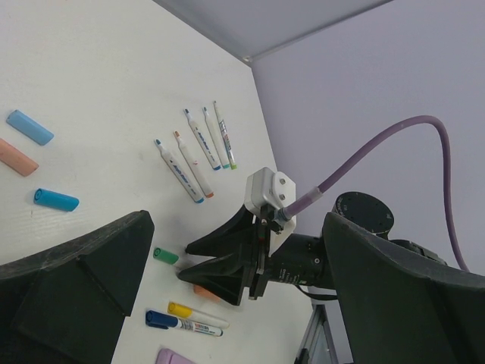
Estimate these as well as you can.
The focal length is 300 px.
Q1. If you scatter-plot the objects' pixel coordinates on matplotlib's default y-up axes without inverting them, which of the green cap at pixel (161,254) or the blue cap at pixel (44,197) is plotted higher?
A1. the green cap

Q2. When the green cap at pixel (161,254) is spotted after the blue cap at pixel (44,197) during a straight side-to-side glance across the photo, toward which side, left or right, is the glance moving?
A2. right

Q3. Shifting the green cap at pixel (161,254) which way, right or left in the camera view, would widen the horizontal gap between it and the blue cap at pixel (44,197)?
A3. right

